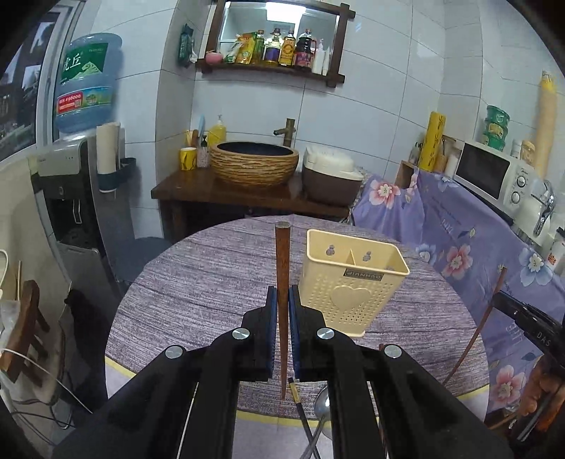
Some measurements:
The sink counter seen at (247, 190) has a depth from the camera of 80.2 cm.
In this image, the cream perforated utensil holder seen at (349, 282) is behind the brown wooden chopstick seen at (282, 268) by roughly 15.7 cm.
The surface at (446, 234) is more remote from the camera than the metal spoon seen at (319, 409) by 55.5 cm.
